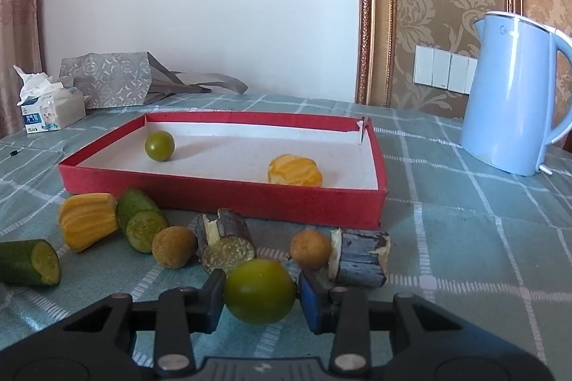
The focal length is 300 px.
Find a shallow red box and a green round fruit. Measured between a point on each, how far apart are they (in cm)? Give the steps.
Shallow red box: pixel (223, 193), depth ≈ 23.0 cm
Green round fruit: pixel (159, 145), depth ≈ 32.0 cm
Gap in the image plane ≈ 10.2 cm
Depth gap = 32.0 - 23.0 = 9.0 cm
Total distance = √(gap in the image plane² + depth gap²) = √(10.2² + 9.0²) = 13.6 cm
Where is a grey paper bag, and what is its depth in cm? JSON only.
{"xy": [109, 80], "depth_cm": 57.3}
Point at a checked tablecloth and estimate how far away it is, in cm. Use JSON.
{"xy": [473, 270], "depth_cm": 18.1}
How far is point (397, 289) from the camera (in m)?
0.175
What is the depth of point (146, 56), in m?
0.533
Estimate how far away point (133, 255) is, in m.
0.207
